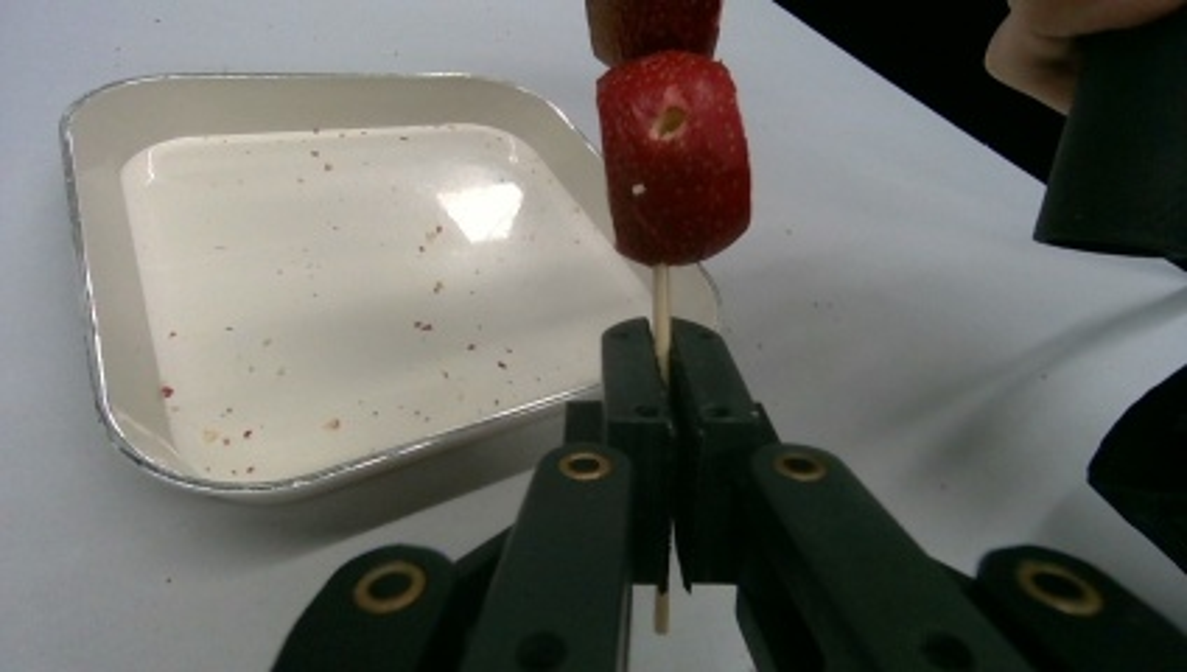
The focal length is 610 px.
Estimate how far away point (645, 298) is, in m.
0.20
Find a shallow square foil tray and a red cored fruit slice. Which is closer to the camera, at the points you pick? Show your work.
Shallow square foil tray: pixel (359, 278), depth ≈ 16.9 cm
Red cored fruit slice: pixel (664, 35), depth ≈ 8.8 cm
Depths: 8.8 < 16.9
Answer: red cored fruit slice
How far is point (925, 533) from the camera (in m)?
0.17
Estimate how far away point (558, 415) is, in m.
0.16
